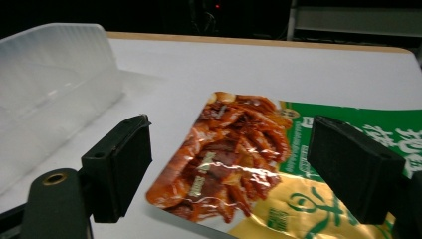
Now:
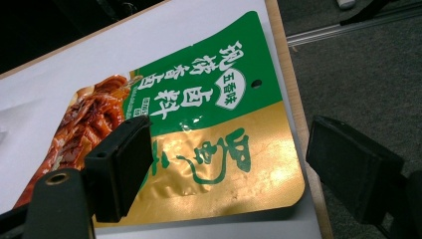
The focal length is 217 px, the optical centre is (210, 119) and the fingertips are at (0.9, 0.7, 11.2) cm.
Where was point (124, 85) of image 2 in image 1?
[278, 112]
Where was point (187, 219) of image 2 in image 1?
out of view
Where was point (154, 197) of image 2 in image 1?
out of view
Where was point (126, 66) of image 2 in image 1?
[268, 91]
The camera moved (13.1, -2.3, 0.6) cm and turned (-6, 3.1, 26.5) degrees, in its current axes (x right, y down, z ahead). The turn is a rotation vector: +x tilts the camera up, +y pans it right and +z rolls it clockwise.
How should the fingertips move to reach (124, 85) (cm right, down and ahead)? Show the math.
Same point in image 1: (278, 112)
Lens distortion: small
With the camera's turn undone = (278, 112) rotated by (6, -3.1, -26.5) degrees = (251, 63)
Shift in x = 251 - 124 = 127 px
Pixels from centre = 251 - 210 = 41 px
Depth = (focal length * move right - pixels from centre * move ahead) / shift = (217 * 13.1 - 41 * 0.6) / 127 = (2842.7 - 24.6) / 127 = 2818.1 / 127 = 22.2 cm
Right of the camera = (x - centre x) * depth / focal length = (124 - 210) * 22.2 / 217 = -8.8 cm
Down from the camera = (y - centre y) * depth / focal length = (85 - 119) * 22.2 / 217 = -3.5 cm
From the fingertips = (right, down, depth) - fingertips = (-8.8, -3.5, 22.2) - (0.9, 0.7, 11.2) = (-9.7, -4.2, 11.0) cm
Would the fingertips close on that exact spot? no
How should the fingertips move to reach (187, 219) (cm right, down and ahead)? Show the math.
Same point in image 1: out of view, so can't triangulate
Estimated depth ~ 11.9 cm
Right of the camera = (x - centre x) * depth / focal length = (187 - 210) * 11.9 / 217 = -1.3 cm
Down from the camera = (y - centre y) * depth / focal length = (219 - 119) * 11.9 / 217 = 5.5 cm
From the fingertips = (right, down, depth) - fingertips = (-1.3, 5.5, 11.9) - (0.9, 0.7, 11.2) = (-2.2, 4.8, 0.7) cm
Would the fingertips close on that exact spot? no
